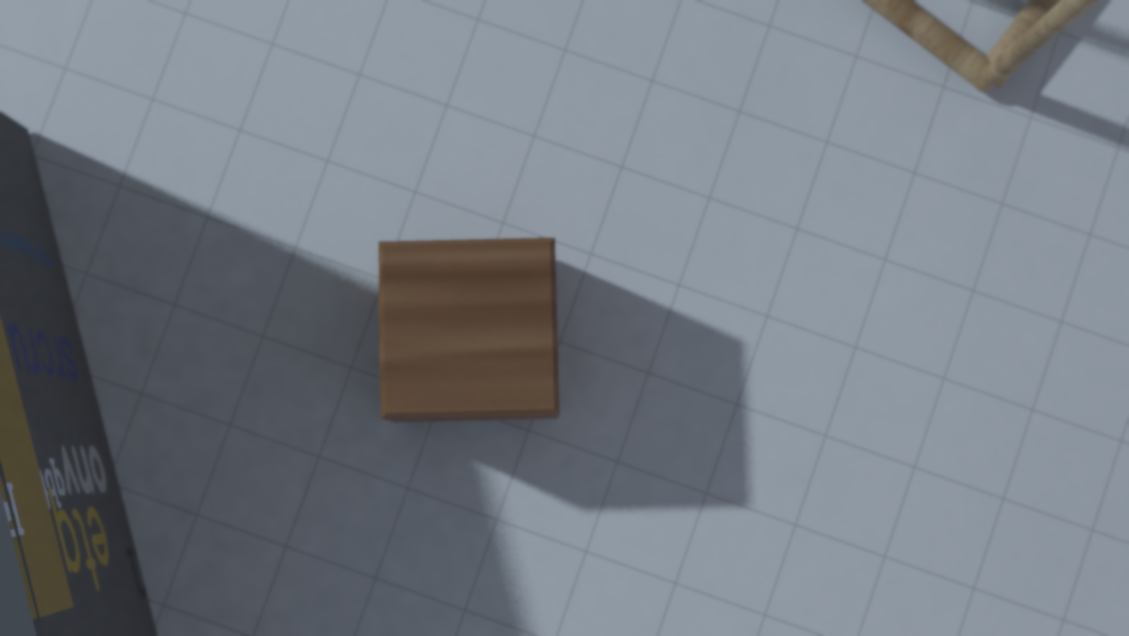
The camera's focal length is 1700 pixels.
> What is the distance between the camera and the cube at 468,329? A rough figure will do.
272 millimetres
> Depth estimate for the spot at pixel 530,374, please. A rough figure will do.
271 millimetres
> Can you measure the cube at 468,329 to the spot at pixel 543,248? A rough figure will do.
18 millimetres
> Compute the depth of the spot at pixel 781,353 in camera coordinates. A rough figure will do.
301 millimetres
